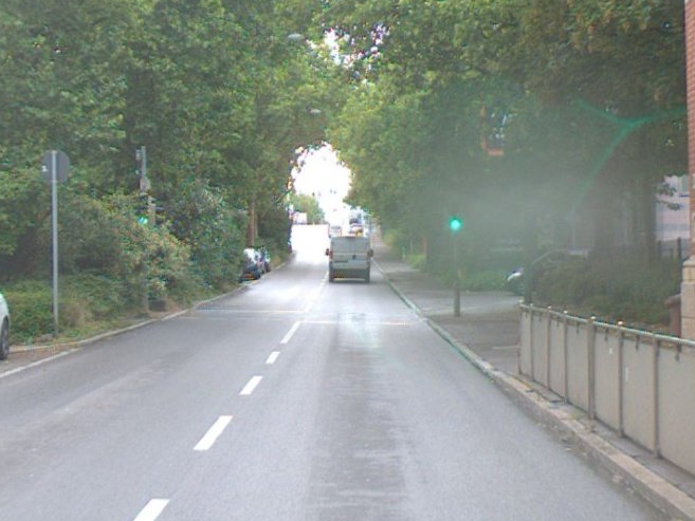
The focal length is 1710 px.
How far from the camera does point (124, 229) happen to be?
3920cm

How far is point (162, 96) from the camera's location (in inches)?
1938

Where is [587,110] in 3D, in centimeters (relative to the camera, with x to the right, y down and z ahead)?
(526, -314, 3729)

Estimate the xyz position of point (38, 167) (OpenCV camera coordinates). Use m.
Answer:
(-5.57, -1.61, 31.07)

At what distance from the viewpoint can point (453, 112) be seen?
45.1 m

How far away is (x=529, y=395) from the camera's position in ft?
64.1

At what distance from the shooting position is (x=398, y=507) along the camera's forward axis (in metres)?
10.8

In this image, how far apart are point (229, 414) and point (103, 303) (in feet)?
58.3

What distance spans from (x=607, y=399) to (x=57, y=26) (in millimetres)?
19926

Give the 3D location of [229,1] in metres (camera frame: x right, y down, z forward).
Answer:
(-3.99, -8.30, 57.59)

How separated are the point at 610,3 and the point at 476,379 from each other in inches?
264

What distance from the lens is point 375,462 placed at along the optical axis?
13.3m

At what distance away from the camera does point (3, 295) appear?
87.8 ft

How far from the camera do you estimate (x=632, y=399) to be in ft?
47.0

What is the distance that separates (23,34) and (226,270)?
29.4 metres

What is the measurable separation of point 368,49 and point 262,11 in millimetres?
13319

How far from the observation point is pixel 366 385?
2129 cm
